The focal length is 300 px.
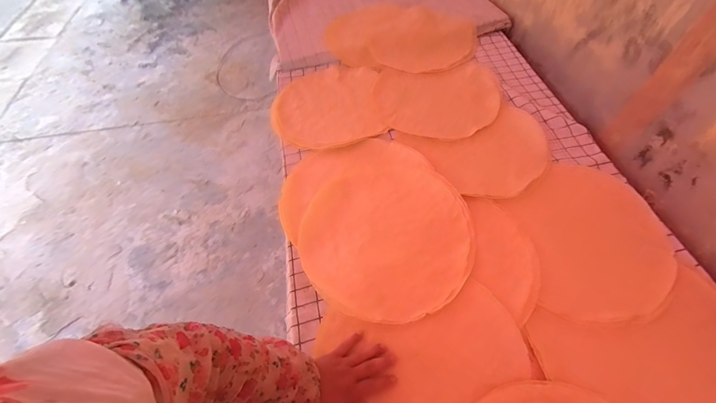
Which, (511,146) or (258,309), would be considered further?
(258,309)

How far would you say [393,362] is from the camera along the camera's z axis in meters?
0.526

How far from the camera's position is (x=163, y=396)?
0.778 feet

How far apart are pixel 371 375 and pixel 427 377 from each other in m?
0.094

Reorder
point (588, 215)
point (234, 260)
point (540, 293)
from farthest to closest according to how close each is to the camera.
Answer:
1. point (234, 260)
2. point (588, 215)
3. point (540, 293)

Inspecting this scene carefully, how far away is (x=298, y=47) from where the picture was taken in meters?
1.021

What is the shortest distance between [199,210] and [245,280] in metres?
0.513

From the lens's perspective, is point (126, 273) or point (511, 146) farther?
point (126, 273)

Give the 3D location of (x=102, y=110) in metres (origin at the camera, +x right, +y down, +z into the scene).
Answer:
(-1.874, -0.666, 2.226)

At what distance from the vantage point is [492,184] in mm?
709

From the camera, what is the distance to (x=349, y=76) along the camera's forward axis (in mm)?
983

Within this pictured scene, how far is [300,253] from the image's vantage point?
2.137 feet

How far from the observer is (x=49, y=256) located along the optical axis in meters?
1.726

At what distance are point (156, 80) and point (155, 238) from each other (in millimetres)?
1394

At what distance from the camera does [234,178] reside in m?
1.757

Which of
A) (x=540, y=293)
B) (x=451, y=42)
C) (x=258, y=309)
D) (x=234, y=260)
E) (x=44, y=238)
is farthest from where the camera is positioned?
(x=44, y=238)

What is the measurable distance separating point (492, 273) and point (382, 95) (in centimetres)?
58.9

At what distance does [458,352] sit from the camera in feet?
1.705

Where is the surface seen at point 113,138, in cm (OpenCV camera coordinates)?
(-166.8, -43.3, 206.9)

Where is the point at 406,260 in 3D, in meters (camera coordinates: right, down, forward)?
(0.100, 0.122, 0.626)

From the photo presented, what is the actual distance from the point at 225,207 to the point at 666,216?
171.6 cm

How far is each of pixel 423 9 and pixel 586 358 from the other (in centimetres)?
111.7
